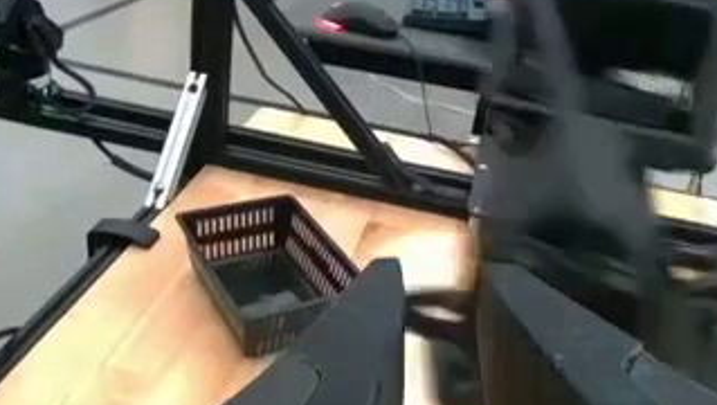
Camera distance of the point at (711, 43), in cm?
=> approx. 24.3 cm
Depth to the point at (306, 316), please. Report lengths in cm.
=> approx. 60.2 cm
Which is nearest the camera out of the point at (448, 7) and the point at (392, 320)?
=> the point at (392, 320)
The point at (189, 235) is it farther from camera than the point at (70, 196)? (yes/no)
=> no
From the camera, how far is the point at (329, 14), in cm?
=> approx. 113.4 cm
